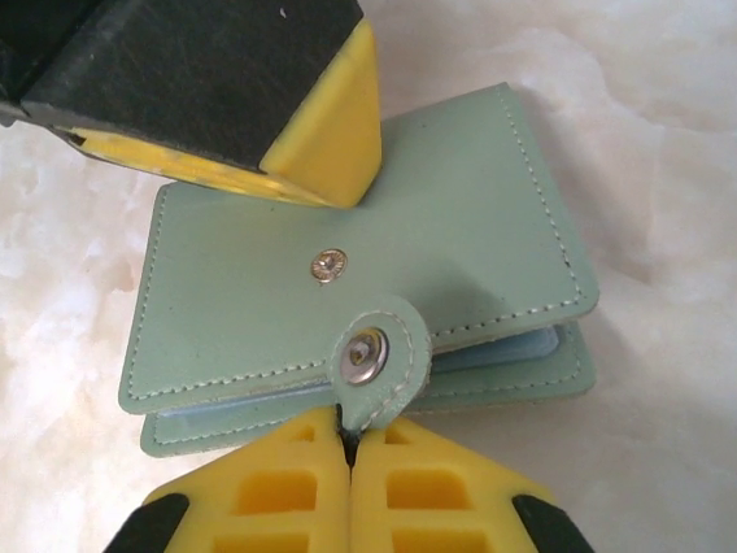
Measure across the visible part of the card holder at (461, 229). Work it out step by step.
Actual size ~ 10.3 cm
Edges: (138, 298), (575, 234)
Apparent size = sqrt((575 - 138)**2 + (298 - 234)**2) = 442 px
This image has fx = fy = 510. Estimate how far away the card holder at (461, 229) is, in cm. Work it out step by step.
Depth = focal length * actual size / apparent size = 510 * 10.3 / 442 = 11.9 cm
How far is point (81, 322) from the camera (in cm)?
16.1
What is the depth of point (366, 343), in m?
0.084
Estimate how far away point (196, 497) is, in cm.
6.3
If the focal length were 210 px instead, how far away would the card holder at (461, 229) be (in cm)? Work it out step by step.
Depth = focal length * actual size / apparent size = 210 * 10.3 / 442 = 4.9 cm
